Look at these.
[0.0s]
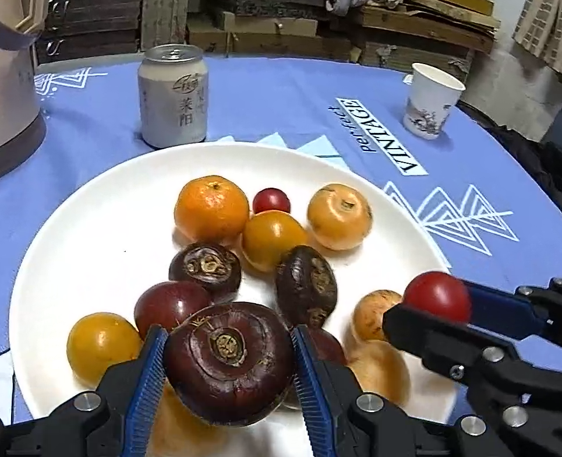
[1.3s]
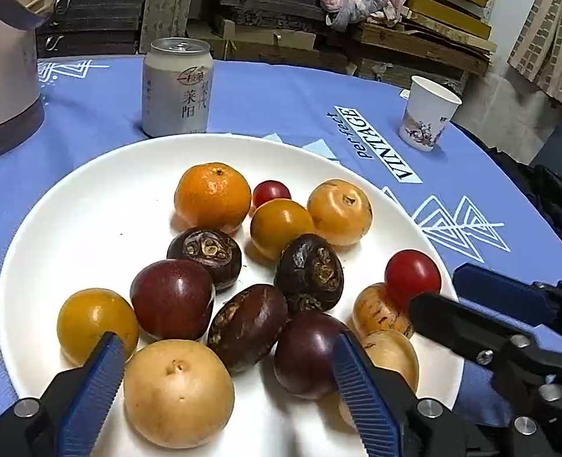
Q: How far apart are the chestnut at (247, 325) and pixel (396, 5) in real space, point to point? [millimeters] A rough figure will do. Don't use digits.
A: one thousand four hundred thirty-two millimetres
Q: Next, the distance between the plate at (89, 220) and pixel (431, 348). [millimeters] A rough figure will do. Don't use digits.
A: two hundred eighteen millimetres
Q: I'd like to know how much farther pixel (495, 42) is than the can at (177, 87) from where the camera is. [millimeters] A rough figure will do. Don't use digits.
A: one thousand thirty-eight millimetres
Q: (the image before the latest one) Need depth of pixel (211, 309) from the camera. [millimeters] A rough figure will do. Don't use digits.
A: one hundred fourteen millimetres
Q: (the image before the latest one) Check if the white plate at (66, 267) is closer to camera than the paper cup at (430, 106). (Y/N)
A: Y
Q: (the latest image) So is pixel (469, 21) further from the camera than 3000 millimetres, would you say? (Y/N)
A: N
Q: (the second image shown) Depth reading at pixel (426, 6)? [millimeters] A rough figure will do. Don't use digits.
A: one thousand one hundred fifty-six millimetres
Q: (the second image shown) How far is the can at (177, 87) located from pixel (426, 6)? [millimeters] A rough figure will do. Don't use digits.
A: one thousand three hundred fifty-six millimetres
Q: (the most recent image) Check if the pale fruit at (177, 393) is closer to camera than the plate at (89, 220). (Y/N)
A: Y
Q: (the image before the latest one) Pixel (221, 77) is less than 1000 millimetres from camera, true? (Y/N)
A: Y
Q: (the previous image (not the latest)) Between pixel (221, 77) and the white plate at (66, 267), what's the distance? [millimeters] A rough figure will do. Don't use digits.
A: three hundred sixty millimetres
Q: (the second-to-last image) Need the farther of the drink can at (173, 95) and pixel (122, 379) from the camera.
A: the drink can at (173, 95)
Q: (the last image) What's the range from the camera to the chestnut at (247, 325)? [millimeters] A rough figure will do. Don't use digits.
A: one hundred forty-six millimetres
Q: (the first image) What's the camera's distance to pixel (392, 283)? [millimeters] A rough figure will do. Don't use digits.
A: two hundred thirty-three millimetres
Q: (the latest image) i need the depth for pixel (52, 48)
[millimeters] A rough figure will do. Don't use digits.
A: nine hundred fifty-eight millimetres
